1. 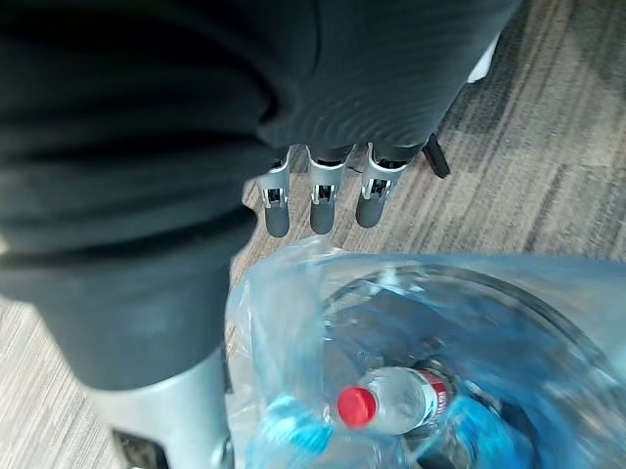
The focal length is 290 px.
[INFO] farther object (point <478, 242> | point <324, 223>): Point <478, 242>
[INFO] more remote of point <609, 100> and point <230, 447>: Point <609, 100>
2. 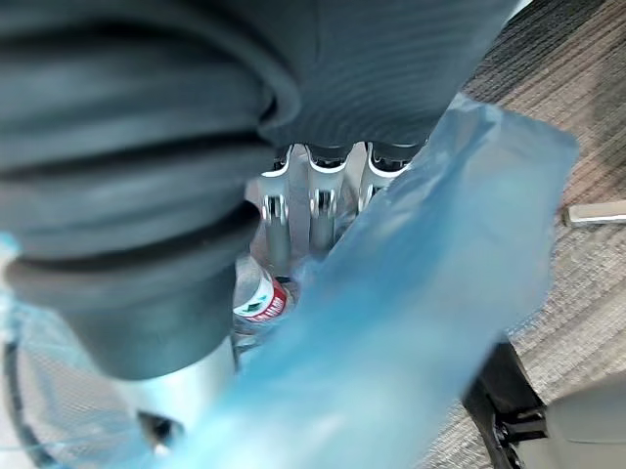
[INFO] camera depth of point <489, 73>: 46 centimetres
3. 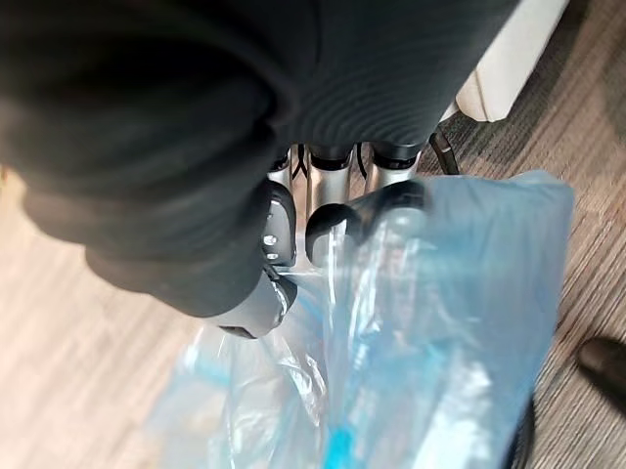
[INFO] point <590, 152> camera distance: 42 centimetres
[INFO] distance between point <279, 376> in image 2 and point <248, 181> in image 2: 5 centimetres
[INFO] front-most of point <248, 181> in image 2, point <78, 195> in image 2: Point <78, 195> in image 2
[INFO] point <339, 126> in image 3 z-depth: 6 centimetres
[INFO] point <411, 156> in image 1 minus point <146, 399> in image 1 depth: 5 centimetres
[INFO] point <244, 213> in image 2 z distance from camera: 6 centimetres
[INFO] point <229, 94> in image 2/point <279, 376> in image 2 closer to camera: Point <229, 94> in image 2
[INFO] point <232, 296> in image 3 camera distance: 8 centimetres
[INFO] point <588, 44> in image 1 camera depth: 39 centimetres
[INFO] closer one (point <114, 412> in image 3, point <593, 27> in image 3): Point <593, 27> in image 3
